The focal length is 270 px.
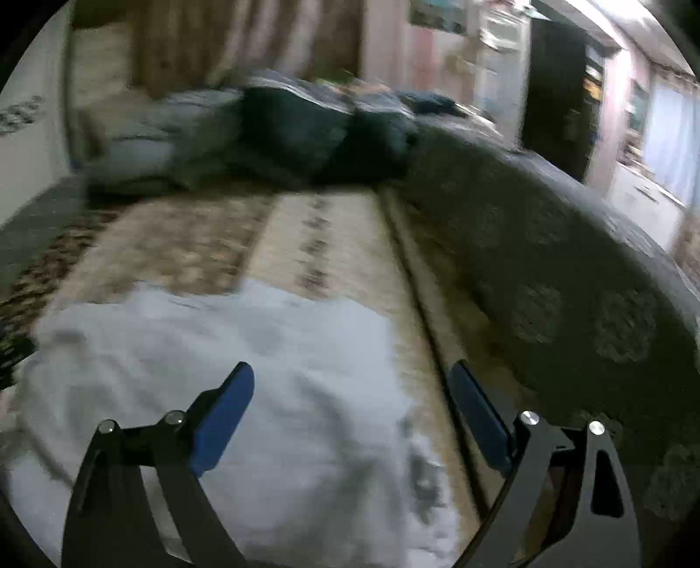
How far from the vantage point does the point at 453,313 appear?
1.295ft

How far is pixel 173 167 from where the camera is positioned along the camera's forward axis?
0.788 meters

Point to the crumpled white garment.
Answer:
(292, 386)

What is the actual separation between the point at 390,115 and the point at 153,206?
86.6 centimetres

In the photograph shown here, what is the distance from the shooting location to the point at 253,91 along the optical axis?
2.223ft

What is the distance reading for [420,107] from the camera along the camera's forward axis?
93.9 cm

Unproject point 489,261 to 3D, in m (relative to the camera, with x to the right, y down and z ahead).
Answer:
(0.230, -0.041, 0.405)

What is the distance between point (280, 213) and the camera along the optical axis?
0.669 meters

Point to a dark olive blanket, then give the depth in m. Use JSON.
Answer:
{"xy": [547, 280], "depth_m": 0.284}

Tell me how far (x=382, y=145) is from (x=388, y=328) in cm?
61.0

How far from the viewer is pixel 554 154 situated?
5.068 ft

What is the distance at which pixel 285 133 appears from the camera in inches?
27.89

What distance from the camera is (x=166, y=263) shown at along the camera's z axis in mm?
492

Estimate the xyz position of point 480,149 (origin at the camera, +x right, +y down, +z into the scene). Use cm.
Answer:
(27.2, -28.7, 46.5)

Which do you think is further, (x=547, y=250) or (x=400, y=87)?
(x=400, y=87)

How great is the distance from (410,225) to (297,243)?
0.258 metres

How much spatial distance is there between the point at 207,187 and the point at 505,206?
930 mm

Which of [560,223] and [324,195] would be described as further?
[324,195]

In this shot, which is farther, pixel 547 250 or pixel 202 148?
pixel 202 148
